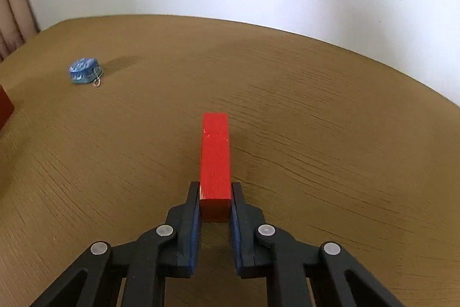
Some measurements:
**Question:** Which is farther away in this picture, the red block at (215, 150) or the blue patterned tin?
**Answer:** blue patterned tin

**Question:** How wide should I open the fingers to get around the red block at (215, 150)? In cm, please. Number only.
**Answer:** 1.5

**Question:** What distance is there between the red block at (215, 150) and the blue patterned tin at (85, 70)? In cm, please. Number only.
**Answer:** 20.1

